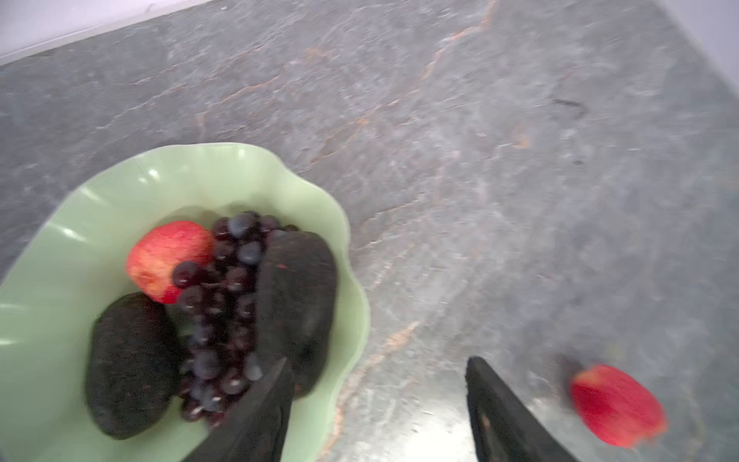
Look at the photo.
**Moving the fruit bowl at [100, 208] the greatest distance sideways to touch a side border, which border, right or left, would it touch?**
Right

**Suppose the fruit bowl at [100, 208] moved straight down the image without any sideways drift. Would it end up in the right half of the frame?**
No

